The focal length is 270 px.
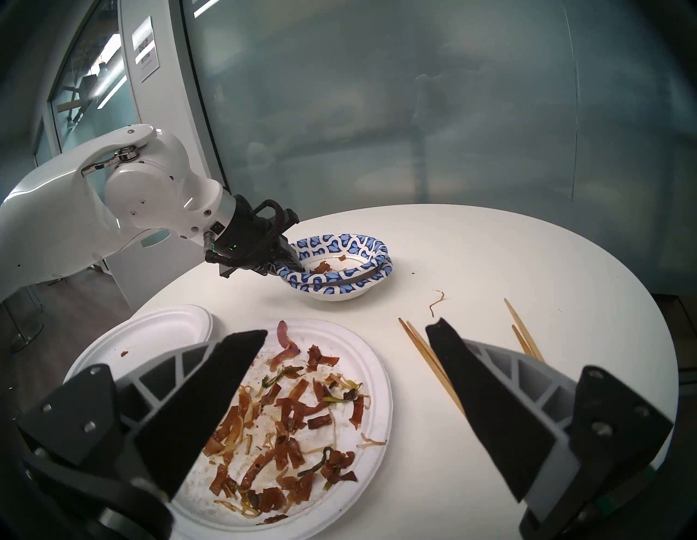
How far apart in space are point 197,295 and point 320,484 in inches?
17.56

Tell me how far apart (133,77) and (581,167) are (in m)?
1.968

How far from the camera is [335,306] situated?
1.323 ft

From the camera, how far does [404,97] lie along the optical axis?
737 millimetres

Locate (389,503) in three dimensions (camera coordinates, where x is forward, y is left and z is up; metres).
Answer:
(0.168, -0.033, -0.176)

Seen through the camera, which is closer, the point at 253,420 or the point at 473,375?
the point at 473,375

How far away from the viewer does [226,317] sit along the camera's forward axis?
43.0cm

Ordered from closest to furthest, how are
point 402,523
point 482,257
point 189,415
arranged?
1. point 189,415
2. point 402,523
3. point 482,257

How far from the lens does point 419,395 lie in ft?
0.812

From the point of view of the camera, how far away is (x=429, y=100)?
2.335 ft

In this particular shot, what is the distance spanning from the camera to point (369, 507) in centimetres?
16.8

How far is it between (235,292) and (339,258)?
210mm

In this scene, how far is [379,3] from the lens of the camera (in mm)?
626

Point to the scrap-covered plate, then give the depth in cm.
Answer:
[380, 377], 25.2 cm

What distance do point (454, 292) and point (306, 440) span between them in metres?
0.275

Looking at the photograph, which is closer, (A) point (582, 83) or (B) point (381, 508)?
(B) point (381, 508)

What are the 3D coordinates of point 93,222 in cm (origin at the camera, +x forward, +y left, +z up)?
(21.9, 24.6, 4.1)

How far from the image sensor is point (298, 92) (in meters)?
0.875
